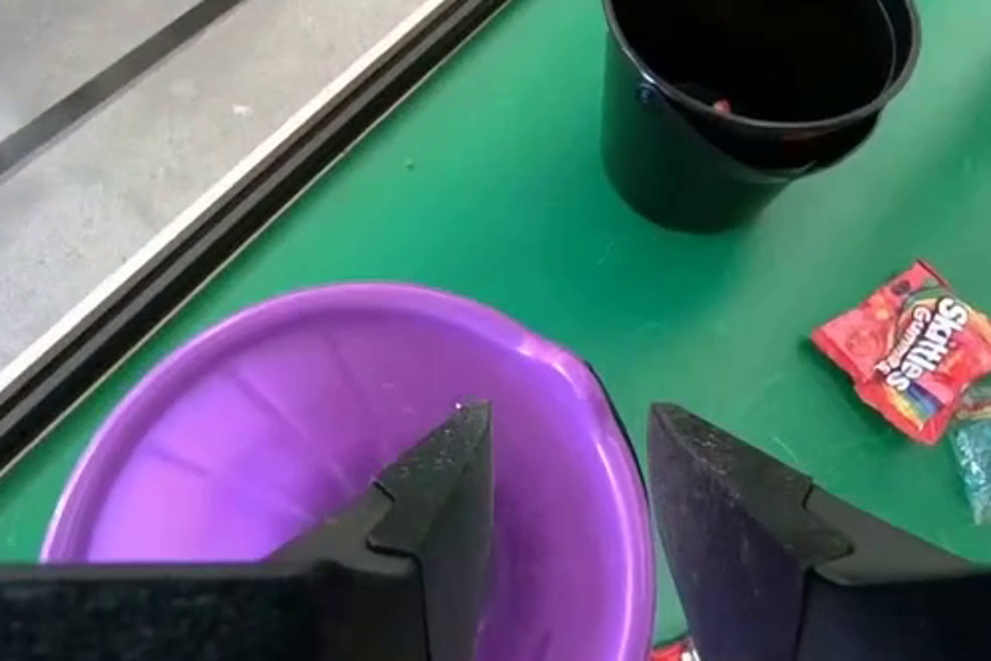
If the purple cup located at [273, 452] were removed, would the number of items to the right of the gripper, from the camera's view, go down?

No.

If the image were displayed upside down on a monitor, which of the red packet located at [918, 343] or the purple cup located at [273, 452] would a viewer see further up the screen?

The purple cup.

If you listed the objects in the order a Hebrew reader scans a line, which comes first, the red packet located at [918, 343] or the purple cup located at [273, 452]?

The red packet.

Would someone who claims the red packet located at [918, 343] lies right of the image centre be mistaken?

No.

